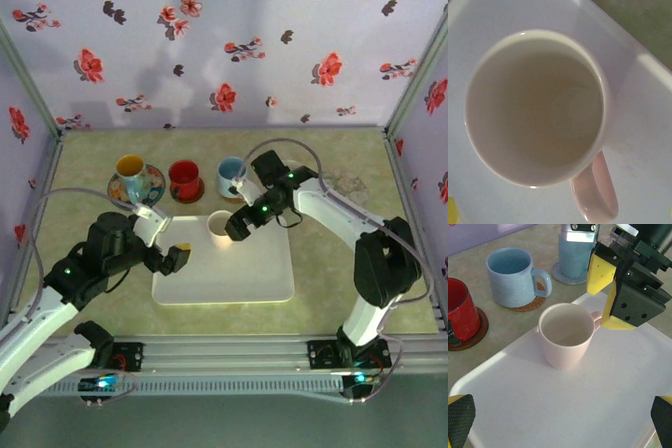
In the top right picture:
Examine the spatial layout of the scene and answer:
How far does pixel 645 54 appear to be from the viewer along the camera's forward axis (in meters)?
0.184

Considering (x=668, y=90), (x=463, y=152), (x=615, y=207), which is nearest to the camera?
(x=615, y=207)

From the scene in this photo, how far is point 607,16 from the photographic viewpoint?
0.637ft

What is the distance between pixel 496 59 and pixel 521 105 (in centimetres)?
4.6

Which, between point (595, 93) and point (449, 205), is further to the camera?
point (595, 93)

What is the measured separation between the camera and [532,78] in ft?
0.503

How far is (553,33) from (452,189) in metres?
0.230

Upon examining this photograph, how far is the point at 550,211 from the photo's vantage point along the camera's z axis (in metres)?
0.211

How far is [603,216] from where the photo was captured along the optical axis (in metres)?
0.110

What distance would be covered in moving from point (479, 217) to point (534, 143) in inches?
5.61

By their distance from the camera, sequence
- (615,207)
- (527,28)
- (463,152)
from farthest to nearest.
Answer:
(463,152) > (527,28) > (615,207)

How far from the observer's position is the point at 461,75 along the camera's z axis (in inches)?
9.88

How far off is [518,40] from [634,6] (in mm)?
132

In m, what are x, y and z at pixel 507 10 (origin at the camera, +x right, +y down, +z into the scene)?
(-0.056, -0.108, 0.234)

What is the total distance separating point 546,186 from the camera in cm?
10.4

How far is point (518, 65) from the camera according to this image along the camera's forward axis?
134 mm

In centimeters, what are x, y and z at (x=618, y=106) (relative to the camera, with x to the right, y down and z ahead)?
(5.2, -0.5, 19.4)

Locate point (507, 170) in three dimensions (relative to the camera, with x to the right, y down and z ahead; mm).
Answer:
(-29, 32, 117)

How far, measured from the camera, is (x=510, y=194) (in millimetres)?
225

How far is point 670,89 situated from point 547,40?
121 millimetres

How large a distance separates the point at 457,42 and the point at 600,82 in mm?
220

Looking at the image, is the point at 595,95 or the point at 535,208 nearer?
the point at 595,95

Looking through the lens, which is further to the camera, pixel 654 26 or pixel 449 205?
pixel 654 26
